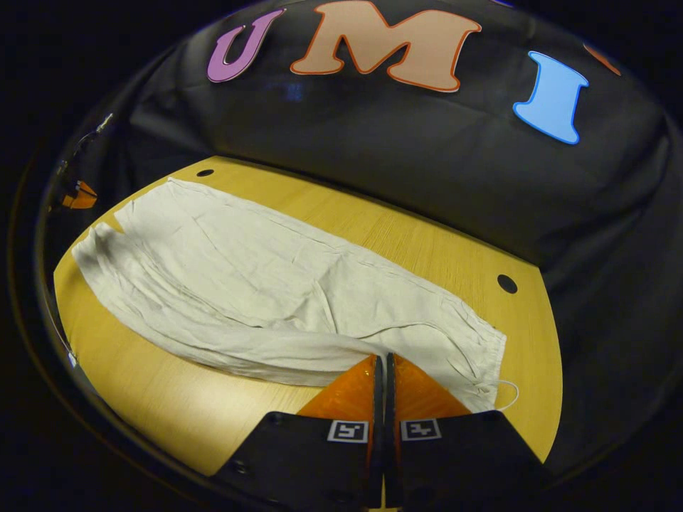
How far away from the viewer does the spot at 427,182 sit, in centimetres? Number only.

42.2

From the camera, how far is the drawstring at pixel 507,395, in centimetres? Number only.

18.5

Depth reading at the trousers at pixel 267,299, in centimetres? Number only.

27.8

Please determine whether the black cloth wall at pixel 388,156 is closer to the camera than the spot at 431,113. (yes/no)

No.

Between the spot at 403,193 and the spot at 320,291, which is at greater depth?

spot at 403,193

